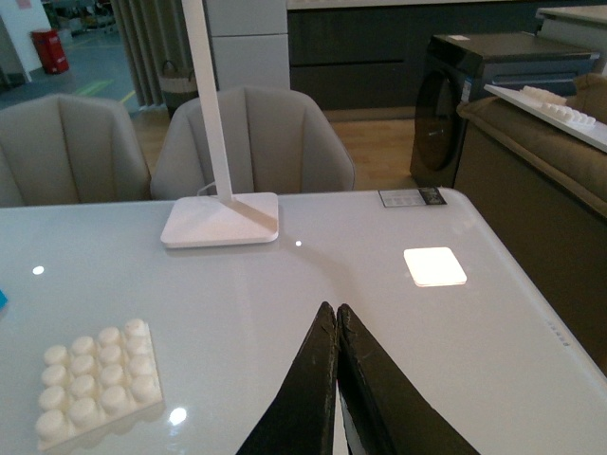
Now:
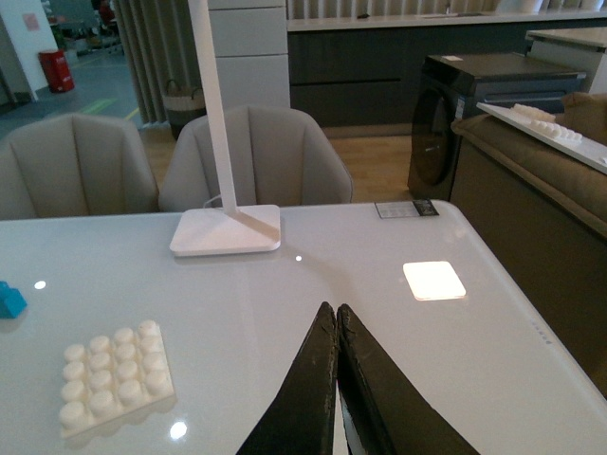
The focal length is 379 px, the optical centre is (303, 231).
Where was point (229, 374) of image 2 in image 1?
[222, 379]
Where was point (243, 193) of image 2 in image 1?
[239, 180]
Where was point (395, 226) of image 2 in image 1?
[400, 215]
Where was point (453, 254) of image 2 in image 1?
[462, 247]
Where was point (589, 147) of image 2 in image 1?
[603, 131]
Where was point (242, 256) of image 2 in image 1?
[237, 248]
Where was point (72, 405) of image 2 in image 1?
[50, 414]
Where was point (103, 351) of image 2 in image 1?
[87, 353]
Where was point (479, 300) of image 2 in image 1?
[487, 294]
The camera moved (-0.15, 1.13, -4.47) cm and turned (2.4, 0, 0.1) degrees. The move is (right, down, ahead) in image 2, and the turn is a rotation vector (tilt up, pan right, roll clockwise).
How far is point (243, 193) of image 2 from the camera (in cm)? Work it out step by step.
Same point in image 1: (239, 180)
Lens distortion: small
Without the rotation = (239, 180) rotated by (-2.4, 0, -0.1) degrees = (239, 196)
Disparity in x = 239 − 243 = -4 px, too small to triangulate
Estimated depth ≈ 108.2 cm
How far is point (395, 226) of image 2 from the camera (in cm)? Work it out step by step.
Same point in image 1: (400, 215)
Lens distortion: small
Without the rotation = (400, 215) rotated by (-2.4, 0, -0.1) degrees = (400, 231)
Disparity in x = 400 − 395 = 5 px, too small to triangulate
Estimated depth ≈ 83.4 cm
